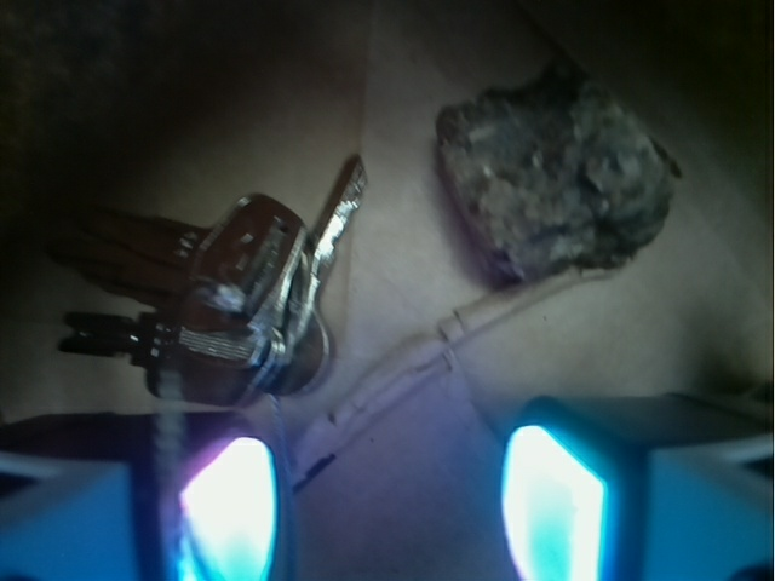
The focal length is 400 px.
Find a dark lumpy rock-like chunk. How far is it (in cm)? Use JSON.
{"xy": [558, 178], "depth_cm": 5.3}
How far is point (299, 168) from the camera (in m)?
0.084
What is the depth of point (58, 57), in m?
0.077
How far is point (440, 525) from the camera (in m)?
0.082
